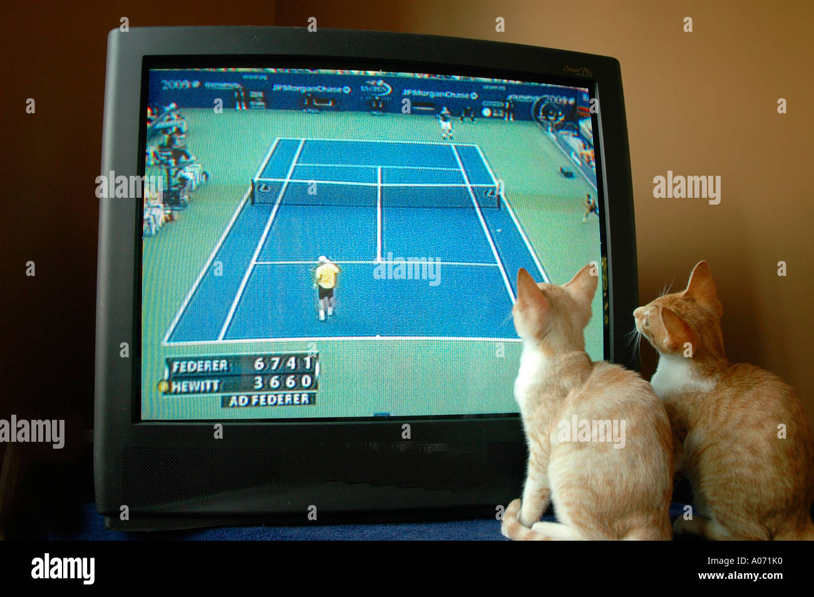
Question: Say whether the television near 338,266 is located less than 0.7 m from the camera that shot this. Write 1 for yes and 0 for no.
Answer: 0

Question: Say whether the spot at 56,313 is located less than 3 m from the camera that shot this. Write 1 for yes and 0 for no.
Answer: 1

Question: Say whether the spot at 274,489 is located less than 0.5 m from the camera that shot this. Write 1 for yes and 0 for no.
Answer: 0

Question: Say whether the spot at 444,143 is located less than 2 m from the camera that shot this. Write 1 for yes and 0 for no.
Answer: 1

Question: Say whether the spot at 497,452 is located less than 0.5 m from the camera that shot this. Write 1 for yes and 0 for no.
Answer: 0

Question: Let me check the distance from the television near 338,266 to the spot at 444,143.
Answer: My estimate is 205 mm.

